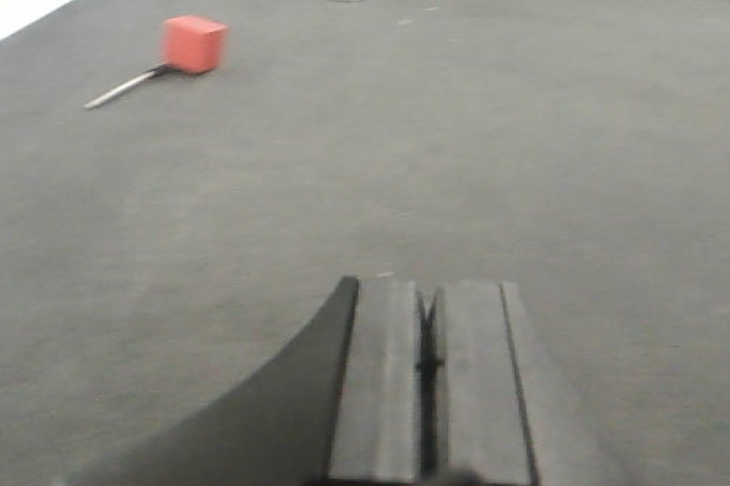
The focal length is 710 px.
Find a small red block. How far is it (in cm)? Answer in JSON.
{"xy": [192, 41], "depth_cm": 59.3}
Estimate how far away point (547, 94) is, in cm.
60.2
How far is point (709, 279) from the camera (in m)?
0.38
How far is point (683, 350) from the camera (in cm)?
32.4
